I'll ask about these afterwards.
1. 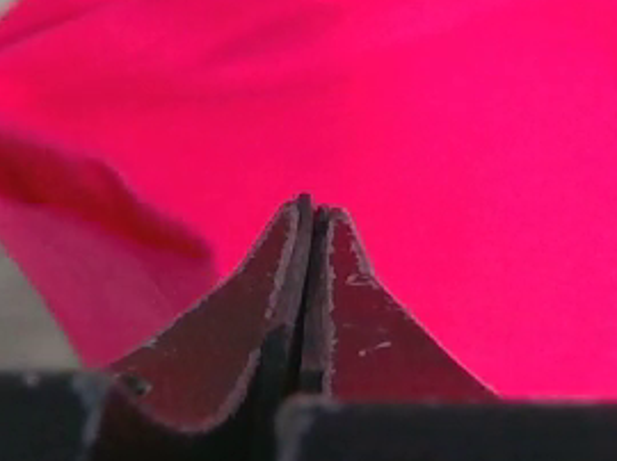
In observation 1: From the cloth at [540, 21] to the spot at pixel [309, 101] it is 9.5 centimetres.
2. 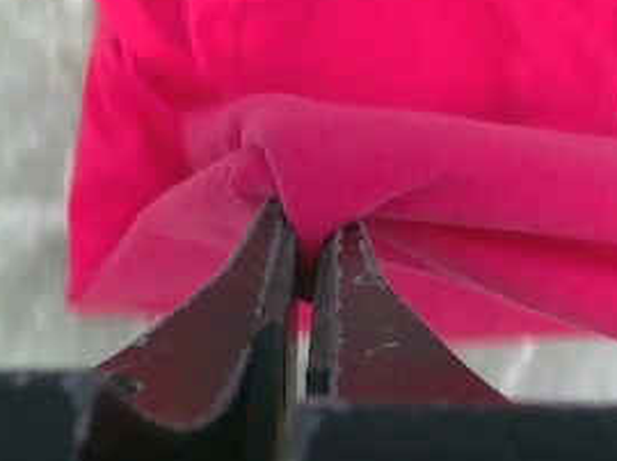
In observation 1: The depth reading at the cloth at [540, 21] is 30.6 centimetres.
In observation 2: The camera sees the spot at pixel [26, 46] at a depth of 29.4 centimetres.
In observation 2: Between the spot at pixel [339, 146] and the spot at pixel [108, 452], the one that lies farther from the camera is the spot at pixel [339, 146].
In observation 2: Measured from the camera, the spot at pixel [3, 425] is 3.5 centimetres away.
